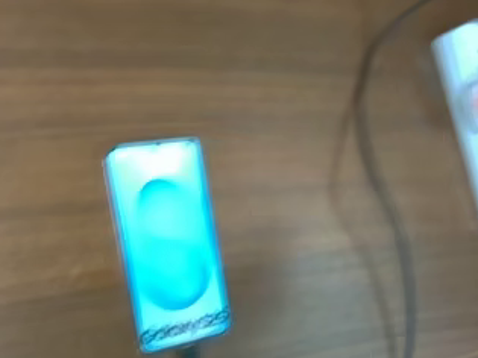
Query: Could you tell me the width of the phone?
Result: roughly 70 millimetres
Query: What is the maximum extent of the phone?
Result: roughly 145 millimetres
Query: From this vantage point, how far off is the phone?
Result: roughly 350 millimetres
